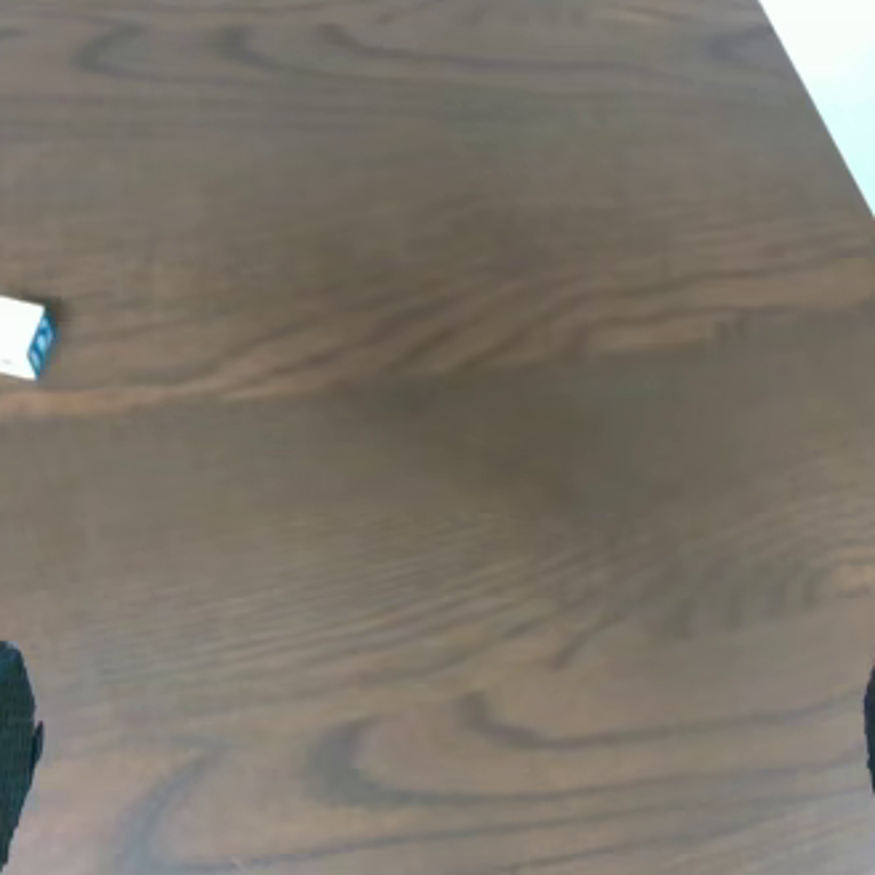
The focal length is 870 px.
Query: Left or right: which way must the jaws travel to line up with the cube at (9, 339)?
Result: Left
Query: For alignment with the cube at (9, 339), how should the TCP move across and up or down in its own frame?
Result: 221mm left and 87mm down
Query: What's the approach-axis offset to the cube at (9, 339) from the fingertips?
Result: 338mm
